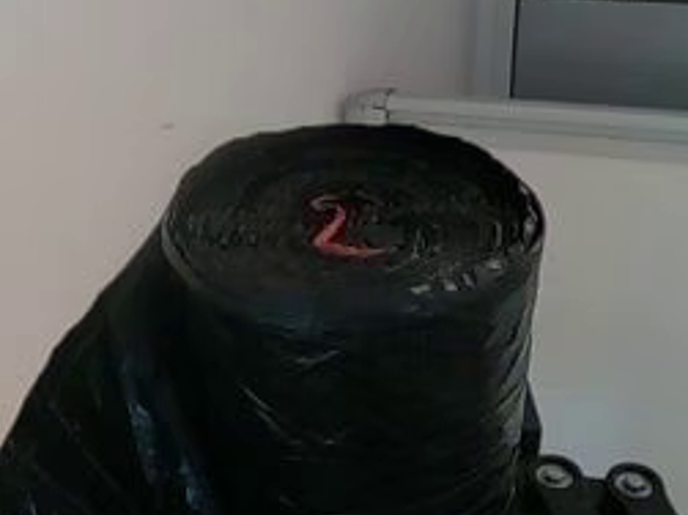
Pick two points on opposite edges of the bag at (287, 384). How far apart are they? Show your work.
Real size ≈ 5.6 cm
Edges: (50, 361), (525, 408)
Apparent size = sqrt((525 - 50)^2 + (408 - 361)^2) = 477 px
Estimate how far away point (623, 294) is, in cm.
66.2
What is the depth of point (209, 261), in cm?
11.5
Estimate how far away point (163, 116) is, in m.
0.567
